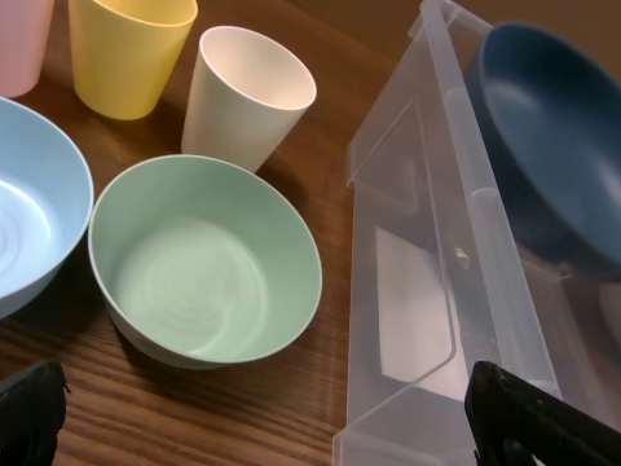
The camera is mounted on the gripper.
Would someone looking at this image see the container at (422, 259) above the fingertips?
yes
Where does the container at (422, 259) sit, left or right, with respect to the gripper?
right
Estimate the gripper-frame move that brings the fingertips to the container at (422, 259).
right 77 mm, down 32 mm and forward 113 mm
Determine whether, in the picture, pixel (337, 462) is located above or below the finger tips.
below
